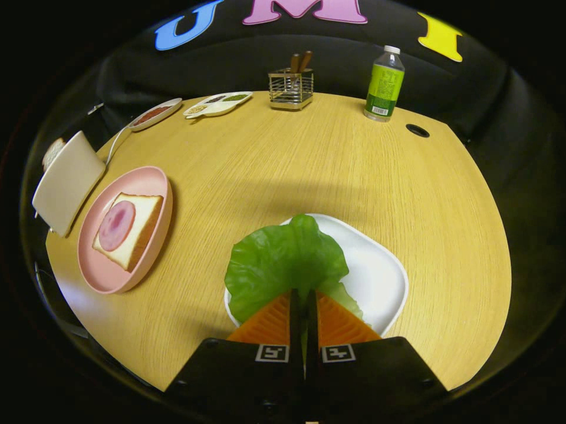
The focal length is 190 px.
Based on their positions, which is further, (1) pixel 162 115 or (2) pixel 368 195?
(1) pixel 162 115

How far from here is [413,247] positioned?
0.175m

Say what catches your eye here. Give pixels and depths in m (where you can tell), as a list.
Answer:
- leafy greens (283,265): 0.156 m
- pink plate (145,179): 0.242 m
- white divided condiment dish (219,104): 0.398 m
- wooden table (301,159): 0.266 m
- green-labelled bottle (384,85): 0.243 m
- cream toaster (67,182)

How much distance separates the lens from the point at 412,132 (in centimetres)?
29.6

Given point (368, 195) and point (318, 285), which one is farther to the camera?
point (368, 195)

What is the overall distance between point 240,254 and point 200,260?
6.2cm

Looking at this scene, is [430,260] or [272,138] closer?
[430,260]

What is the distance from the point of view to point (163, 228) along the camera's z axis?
188 mm

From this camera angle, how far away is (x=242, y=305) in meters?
0.141

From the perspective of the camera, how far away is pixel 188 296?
16.8 centimetres

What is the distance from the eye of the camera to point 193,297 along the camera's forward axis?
167 mm

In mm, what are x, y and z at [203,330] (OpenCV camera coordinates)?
(-85, 132, 147)

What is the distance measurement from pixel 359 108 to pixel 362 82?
17.6 centimetres

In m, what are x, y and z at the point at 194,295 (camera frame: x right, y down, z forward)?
(-0.095, 0.097, 0.168)

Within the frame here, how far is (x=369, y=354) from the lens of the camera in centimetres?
5.3

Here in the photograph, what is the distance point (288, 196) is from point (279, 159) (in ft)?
0.257

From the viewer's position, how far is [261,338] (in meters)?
0.079

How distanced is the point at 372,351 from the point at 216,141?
376 mm
